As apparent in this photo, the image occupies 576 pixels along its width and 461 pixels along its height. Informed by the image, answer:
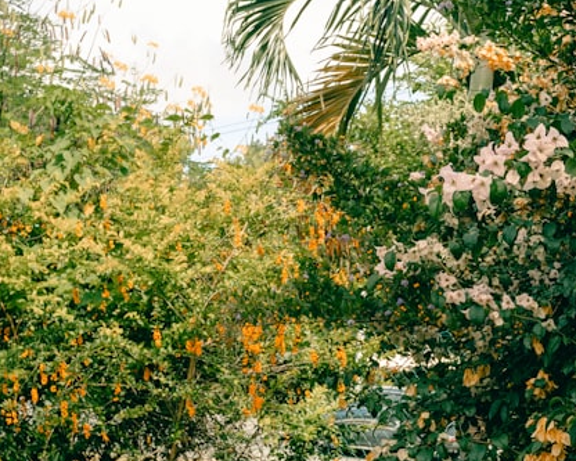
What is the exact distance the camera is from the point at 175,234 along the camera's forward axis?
558cm

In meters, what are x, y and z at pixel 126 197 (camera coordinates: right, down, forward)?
(-0.93, -0.19, 5.93)

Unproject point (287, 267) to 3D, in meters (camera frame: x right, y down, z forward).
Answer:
(0.00, 0.21, 5.58)

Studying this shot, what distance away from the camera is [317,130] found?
7.37 metres

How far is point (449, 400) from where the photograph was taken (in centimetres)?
357

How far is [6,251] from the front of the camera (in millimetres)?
5361

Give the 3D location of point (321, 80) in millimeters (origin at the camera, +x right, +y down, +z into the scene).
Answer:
(261, -1116, 7360)

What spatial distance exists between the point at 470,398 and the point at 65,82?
4.24 metres

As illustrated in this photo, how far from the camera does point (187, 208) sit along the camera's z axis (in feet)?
18.9

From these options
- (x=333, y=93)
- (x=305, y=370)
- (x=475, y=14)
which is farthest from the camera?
(x=333, y=93)

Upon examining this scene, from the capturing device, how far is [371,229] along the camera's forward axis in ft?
17.7

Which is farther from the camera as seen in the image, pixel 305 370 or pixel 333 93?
pixel 333 93

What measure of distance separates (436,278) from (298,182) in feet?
7.60

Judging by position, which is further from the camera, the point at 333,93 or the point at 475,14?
the point at 333,93

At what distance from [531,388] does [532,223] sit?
2.08 feet

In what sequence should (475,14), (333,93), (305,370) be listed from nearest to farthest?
(475,14) < (305,370) < (333,93)

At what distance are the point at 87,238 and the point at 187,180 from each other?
37.9 inches

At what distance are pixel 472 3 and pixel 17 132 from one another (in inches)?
118

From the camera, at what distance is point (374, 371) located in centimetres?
521

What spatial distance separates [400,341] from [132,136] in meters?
2.35

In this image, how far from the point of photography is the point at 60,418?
5.37 m

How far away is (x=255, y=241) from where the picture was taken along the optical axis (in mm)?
5918

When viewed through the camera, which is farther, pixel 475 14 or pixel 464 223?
pixel 475 14
